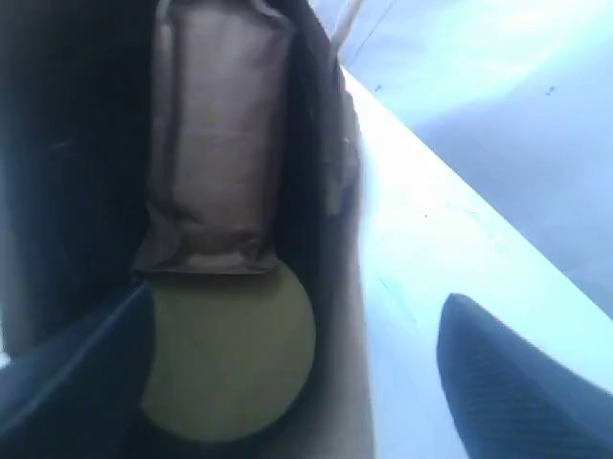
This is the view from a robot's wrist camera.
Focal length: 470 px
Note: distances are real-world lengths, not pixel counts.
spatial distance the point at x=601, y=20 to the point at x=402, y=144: 21 cm
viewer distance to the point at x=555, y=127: 51 cm
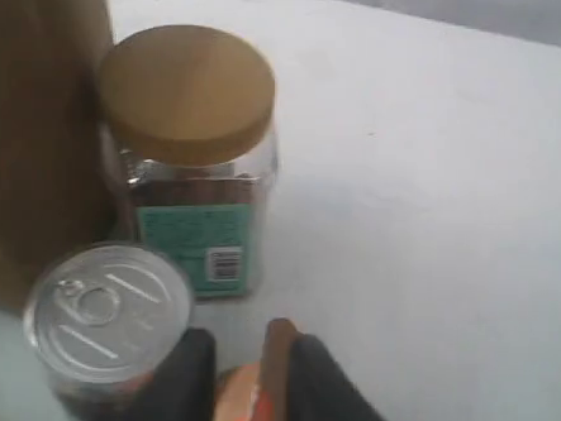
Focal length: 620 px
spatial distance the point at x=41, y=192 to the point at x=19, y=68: 8 cm
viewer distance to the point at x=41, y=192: 33 cm
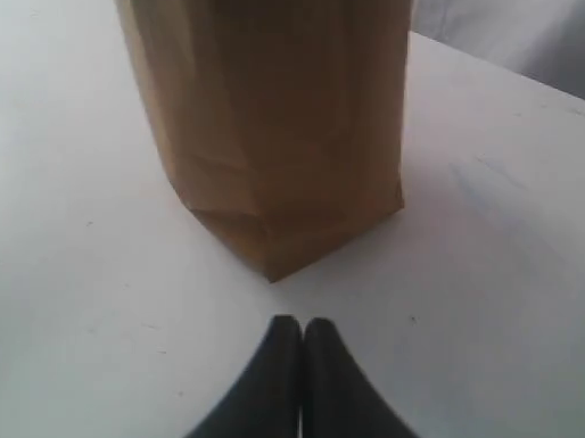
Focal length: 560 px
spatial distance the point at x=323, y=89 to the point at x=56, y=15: 58 cm
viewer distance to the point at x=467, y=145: 56 cm
